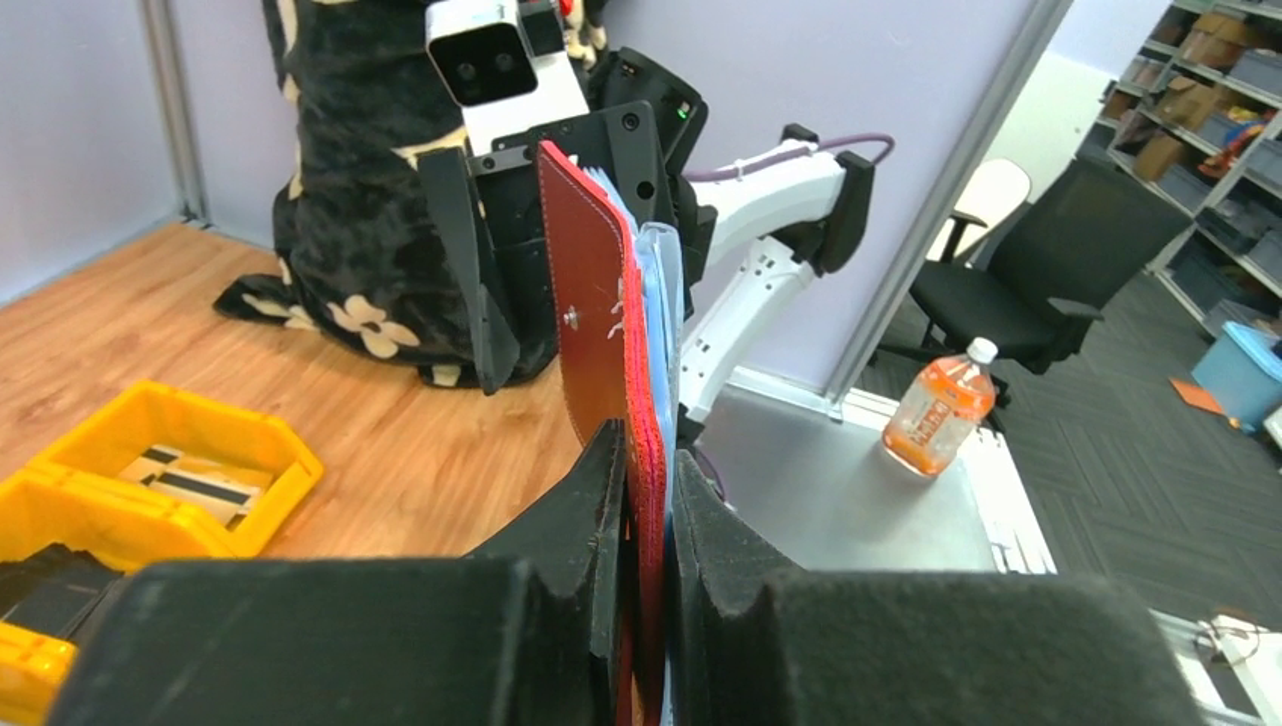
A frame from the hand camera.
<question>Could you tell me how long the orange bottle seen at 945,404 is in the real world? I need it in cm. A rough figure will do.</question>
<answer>20</answer>
